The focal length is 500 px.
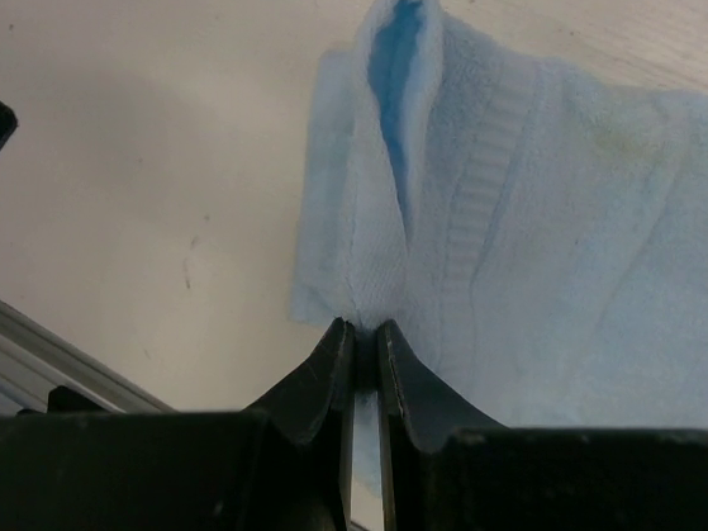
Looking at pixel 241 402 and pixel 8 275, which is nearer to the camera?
pixel 241 402

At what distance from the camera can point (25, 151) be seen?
379 millimetres

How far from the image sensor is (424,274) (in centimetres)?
27.0

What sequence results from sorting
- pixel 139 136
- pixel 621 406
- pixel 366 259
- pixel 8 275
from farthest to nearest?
pixel 8 275
pixel 139 136
pixel 621 406
pixel 366 259

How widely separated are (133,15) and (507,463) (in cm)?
35.7

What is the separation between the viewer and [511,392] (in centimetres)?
28.5

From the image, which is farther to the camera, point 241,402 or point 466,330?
point 241,402

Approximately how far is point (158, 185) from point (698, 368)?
343 millimetres

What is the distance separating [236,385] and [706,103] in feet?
1.102

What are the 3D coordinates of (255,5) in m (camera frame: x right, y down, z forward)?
(-0.055, -0.146, 0.281)

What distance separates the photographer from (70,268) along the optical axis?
40.2 centimetres

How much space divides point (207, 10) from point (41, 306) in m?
0.292

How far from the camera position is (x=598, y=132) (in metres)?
0.233

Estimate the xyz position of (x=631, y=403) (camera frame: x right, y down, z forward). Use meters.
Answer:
(0.152, 0.076, 0.265)

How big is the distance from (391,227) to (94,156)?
0.977 feet

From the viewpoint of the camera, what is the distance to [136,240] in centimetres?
36.7

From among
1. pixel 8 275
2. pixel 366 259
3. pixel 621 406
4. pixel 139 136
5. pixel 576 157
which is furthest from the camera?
pixel 8 275

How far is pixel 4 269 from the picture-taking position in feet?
1.417

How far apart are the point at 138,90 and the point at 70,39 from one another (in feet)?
0.198

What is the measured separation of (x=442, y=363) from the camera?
0.279 metres

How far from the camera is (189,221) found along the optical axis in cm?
34.4

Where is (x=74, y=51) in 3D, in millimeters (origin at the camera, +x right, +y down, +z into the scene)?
(-186, -142, 335)

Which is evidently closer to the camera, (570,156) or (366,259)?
(366,259)
